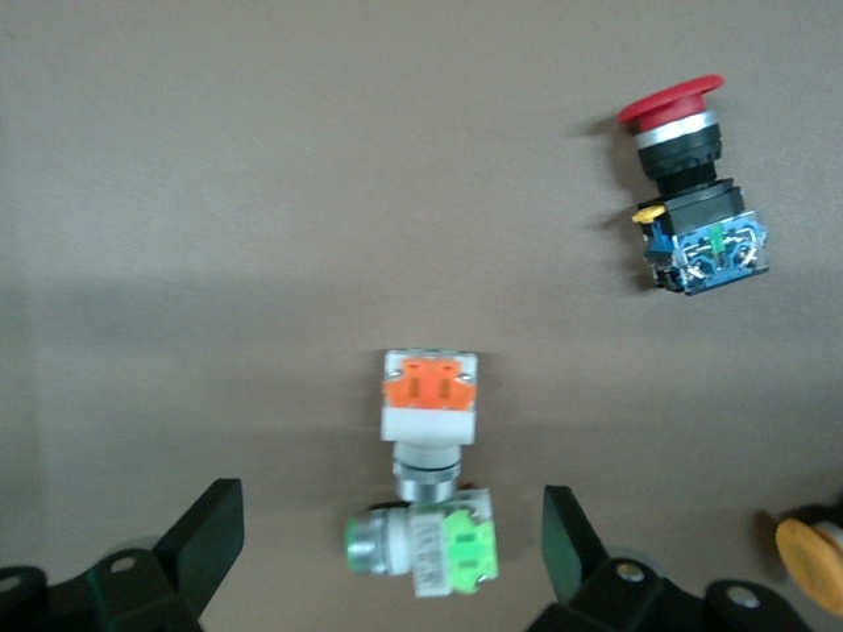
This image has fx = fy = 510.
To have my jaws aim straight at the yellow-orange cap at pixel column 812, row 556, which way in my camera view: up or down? down
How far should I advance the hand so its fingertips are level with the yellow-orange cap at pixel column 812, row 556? approximately 1.7 inches
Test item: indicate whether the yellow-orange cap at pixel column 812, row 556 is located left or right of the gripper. right
